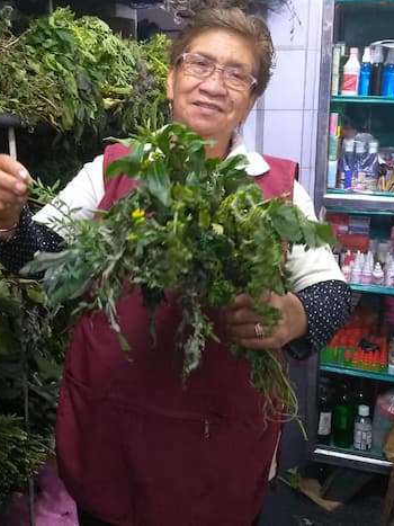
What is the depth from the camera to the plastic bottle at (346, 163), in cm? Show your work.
Edge pixels: (347, 138), (345, 189)
Physical size across the view ≈ 23.3 cm
Size in the image = √((347 − 345)² + (189 − 138)²) = 51 px
Focal length ≈ 600 px
Depth = focal length × physical size ÷ size in the image = 600 × 23.3 ÷ 51 = 274.1 cm
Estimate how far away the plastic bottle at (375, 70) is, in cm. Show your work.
Edge pixels: (377, 45), (375, 95)
Physical size across the view ≈ 22.4 cm
Size in the image = √((377 − 375)² + (95 − 45)²) = 50 px
Depth = focal length × physical size ÷ size in the image = 600 × 22.4 ÷ 50 = 268.8 cm
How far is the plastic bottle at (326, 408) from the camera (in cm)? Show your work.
Edge pixels: (325, 379), (324, 444)
Physical size across the view ≈ 31.4 cm
Size in the image = √((325 − 324)² + (444 − 379)²) = 65 px
Depth = focal length × physical size ÷ size in the image = 600 × 31.4 ÷ 65 = 289.8 cm
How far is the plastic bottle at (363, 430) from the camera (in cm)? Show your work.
Edge pixels: (362, 404), (362, 451)
Physical size across the view ≈ 22.3 cm
Size in the image = 451 − 404 = 47 px
Depth = focal length × physical size ÷ size in the image = 600 × 22.3 ÷ 47 = 284.7 cm
